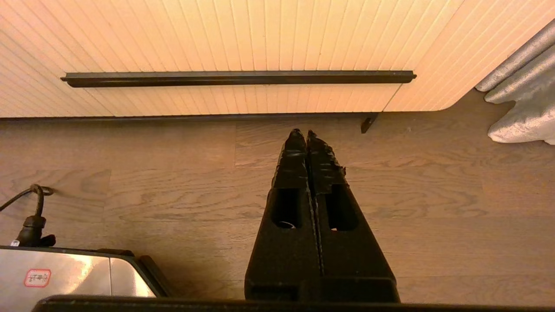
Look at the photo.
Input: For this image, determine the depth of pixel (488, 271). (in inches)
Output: 23.4 inches, roughly.
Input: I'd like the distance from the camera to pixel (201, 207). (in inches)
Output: Maybe 25.3 inches.
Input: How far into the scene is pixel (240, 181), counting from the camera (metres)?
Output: Around 0.661 metres.
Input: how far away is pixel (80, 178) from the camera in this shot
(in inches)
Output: Depth: 26.7 inches.
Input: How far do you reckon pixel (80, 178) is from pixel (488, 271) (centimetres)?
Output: Roughly 96.1 centimetres.
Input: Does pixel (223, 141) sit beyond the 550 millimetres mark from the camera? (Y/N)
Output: Y
